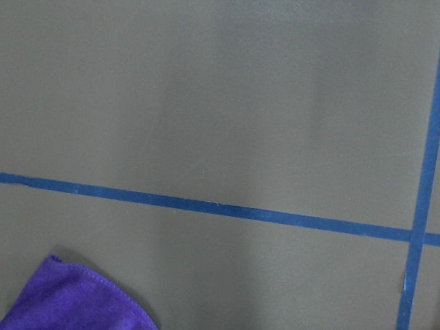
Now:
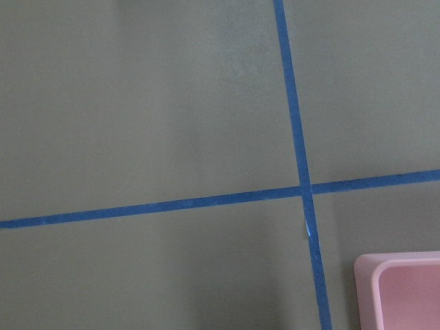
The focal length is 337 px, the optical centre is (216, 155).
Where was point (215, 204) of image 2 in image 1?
[299, 224]
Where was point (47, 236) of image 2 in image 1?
[78, 209]
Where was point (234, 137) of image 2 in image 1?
[345, 148]
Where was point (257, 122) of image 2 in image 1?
[382, 136]
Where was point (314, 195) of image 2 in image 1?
[425, 245]
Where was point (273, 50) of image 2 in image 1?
[431, 42]
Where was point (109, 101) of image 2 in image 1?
[186, 54]
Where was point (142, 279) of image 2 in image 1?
[190, 288]
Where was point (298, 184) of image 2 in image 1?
[410, 228]
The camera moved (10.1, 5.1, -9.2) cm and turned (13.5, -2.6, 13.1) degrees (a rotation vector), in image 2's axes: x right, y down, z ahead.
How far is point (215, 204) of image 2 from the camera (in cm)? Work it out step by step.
Same point in image 1: (299, 224)
Lens distortion: small
With the camera's turn undone = (299, 224) rotated by (-13.5, 2.6, -13.1) degrees = (347, 288)
Parallax in x = 347 − 215 = 132 px
Pixels from centre = 347 − 216 = 131 px
Depth = (focal length × move right − pixels from centre × move ahead) / parallax = (337 × 10.1 − 131 × (-9.2)) / 132 = (3403.7 − (-1205.2)) / 132 = 4608.9 / 132 = 34.9 cm
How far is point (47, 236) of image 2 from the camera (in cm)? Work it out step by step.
Same point in image 1: (78, 209)
Lens distortion: small
With the camera's turn undone = (78, 209) rotated by (-13.5, 2.6, -13.1) degrees = (111, 324)
Parallax in y = 324 − 236 = 88 px
Pixels from centre = 324 − 155 = 169 px
Depth = (focal length × move down − pixels from centre × move ahead) / parallax = (337 × 5.1 − 169 × (-9.2)) / 88 = (1718.7 − (-1554.8)) / 88 = 3273.5 / 88 = 37.2 cm
